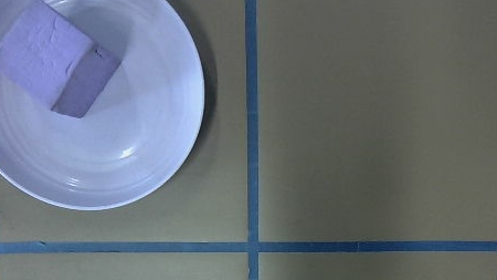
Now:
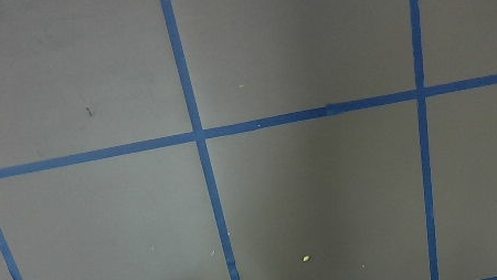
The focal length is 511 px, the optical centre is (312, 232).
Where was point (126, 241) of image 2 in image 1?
out of view
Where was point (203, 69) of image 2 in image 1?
out of view
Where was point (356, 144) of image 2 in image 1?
out of view
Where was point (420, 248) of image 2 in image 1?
out of view
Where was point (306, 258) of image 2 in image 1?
out of view
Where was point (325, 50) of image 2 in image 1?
out of view
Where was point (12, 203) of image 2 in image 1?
out of view
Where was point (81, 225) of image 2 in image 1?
out of view
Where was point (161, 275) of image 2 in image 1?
out of view
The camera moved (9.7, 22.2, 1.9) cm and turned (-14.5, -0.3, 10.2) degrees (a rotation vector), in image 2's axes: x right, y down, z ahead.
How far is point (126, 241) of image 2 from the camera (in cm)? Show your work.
Same point in image 1: out of view, so can't triangulate
Depth ~ 57.9 cm
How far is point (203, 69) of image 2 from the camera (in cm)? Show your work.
Same point in image 1: out of view, so can't triangulate
Depth ~ 51.6 cm
